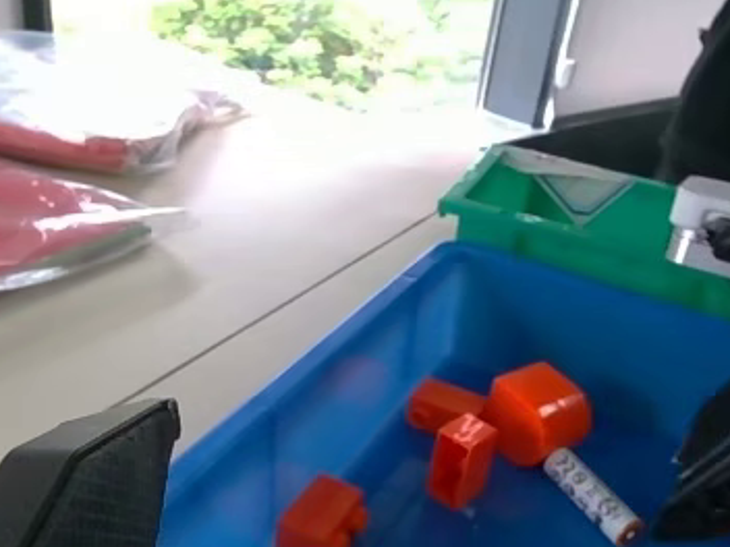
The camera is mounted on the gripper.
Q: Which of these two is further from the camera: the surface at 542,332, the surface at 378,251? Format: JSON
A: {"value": "surface at 378,251"}
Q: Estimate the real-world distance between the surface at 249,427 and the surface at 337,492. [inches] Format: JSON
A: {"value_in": 2.1}
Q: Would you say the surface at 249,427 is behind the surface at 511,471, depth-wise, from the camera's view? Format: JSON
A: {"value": false}
